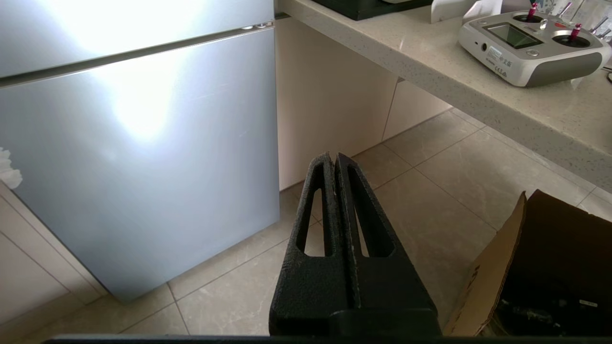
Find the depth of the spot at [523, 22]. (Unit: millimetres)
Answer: Around 500 millimeters.
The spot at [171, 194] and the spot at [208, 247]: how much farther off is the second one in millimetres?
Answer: Around 230 millimeters.
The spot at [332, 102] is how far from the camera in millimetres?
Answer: Around 1125 millimeters.
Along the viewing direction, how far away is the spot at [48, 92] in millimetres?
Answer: Around 545 millimeters.
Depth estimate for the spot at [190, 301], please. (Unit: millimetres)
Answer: Around 1029 millimeters.
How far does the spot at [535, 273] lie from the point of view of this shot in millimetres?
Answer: Around 1072 millimeters.
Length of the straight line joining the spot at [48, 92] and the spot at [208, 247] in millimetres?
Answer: Around 667 millimeters.
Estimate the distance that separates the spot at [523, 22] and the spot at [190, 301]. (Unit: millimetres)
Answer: Around 1131 millimeters.
